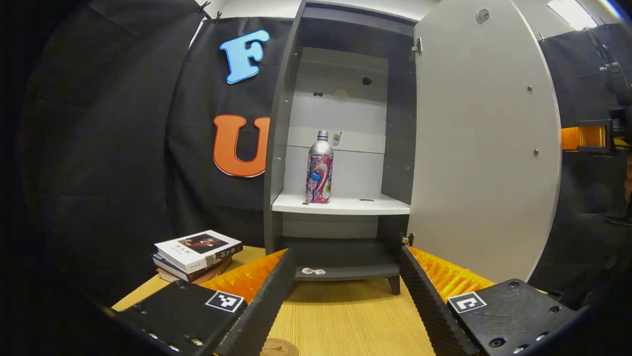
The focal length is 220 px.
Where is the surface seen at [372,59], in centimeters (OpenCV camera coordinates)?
(20.0, -50.9, 67.6)

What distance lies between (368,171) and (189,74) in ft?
3.15

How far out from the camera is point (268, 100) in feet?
2.81

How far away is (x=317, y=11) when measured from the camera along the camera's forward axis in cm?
41.8

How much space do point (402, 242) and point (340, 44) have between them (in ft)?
2.37

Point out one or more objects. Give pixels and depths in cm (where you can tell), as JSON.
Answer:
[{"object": "pink printed label", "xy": [319, 167], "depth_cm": 49.4}, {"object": "light wooden counter", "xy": [349, 328]}, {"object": "tall grey cabinet", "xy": [336, 134], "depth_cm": 68.6}, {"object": "round brown coaster", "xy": [278, 350]}, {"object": "white shelf", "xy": [356, 204]}]

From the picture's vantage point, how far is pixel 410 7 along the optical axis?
1.06 meters

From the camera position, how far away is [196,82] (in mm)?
803

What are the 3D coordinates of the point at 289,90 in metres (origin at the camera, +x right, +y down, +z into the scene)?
(-0.080, -0.264, 0.536)

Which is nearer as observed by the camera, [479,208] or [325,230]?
[479,208]

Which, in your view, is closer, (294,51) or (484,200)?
(484,200)

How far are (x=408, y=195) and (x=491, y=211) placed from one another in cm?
26.8

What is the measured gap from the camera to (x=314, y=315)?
1.470ft

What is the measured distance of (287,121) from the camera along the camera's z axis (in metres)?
0.59

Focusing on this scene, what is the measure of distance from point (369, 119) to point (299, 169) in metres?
0.31

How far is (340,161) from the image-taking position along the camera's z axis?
0.70m

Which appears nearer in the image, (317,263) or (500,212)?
(500,212)

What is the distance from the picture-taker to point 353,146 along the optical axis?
0.69 m
